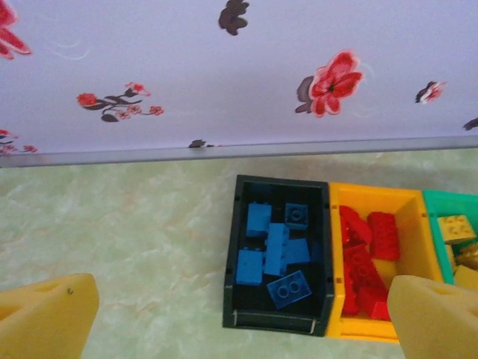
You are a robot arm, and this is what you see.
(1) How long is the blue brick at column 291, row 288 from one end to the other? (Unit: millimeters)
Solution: It measures roughly 50 millimeters.
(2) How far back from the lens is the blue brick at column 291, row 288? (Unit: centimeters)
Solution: Depth: 37 centimeters.
